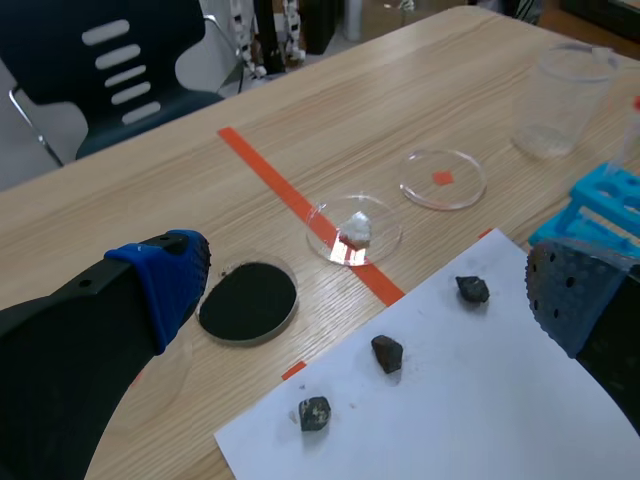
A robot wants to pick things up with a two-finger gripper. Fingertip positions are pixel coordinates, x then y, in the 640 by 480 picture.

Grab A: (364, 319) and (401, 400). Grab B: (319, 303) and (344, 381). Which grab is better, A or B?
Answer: A

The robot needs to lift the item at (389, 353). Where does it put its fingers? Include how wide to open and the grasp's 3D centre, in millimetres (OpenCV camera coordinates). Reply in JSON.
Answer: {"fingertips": [[364, 366], [410, 343]], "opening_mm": 40, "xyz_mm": [48, 81, 294]}

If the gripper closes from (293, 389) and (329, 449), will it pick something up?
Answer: Yes

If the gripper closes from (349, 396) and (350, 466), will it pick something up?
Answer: No

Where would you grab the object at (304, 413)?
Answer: [[283, 425], [345, 408]]

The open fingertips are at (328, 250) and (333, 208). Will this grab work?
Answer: No

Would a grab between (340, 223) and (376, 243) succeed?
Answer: Yes

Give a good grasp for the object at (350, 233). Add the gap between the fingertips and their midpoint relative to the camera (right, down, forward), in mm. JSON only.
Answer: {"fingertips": [[335, 218], [384, 247]], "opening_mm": 58, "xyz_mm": [33, -14, 374]}

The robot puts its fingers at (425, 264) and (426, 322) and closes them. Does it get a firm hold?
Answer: No

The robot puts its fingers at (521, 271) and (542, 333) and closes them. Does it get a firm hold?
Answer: No

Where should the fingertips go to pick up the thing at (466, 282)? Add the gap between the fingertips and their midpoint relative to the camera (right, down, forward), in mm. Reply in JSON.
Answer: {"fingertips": [[466, 274], [474, 316]], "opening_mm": 41, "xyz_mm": [121, 39, 324]}

